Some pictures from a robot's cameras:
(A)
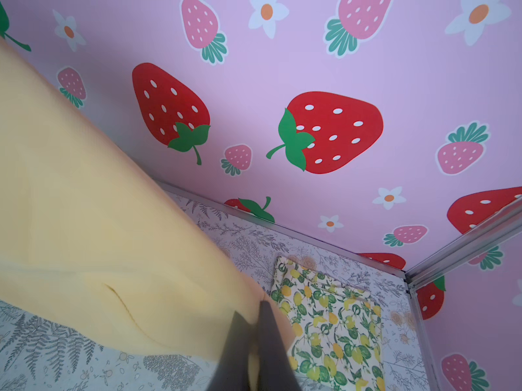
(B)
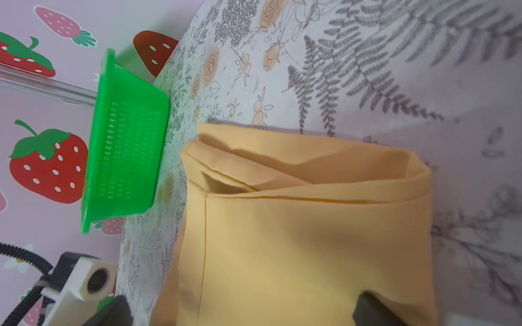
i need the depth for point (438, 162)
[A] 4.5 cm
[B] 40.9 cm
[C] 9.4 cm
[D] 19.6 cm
C
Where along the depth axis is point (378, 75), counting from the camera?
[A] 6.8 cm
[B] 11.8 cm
B
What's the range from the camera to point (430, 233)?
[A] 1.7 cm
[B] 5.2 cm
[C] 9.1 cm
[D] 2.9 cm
C
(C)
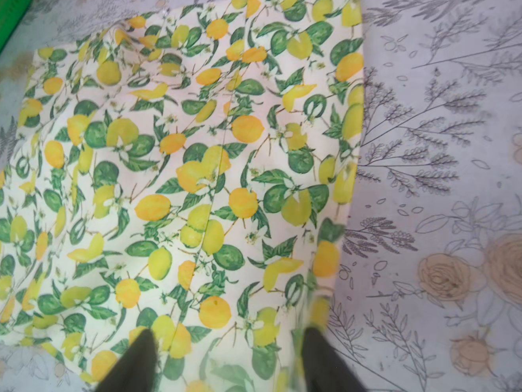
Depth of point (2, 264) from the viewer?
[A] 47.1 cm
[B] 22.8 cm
B
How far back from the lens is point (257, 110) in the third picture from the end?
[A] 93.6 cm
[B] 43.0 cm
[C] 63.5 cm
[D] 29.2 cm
B
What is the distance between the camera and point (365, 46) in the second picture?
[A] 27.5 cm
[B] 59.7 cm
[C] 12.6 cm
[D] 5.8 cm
C
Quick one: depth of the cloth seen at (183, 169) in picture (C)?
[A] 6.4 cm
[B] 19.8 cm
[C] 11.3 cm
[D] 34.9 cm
B
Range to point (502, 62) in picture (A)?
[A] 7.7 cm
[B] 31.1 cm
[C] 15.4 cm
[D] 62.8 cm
B
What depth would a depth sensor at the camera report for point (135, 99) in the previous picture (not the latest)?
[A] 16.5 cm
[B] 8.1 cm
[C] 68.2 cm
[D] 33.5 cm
D
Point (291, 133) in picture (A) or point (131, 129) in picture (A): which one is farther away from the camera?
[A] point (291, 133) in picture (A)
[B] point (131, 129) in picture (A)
B
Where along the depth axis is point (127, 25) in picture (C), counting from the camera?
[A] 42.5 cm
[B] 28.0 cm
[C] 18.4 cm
B
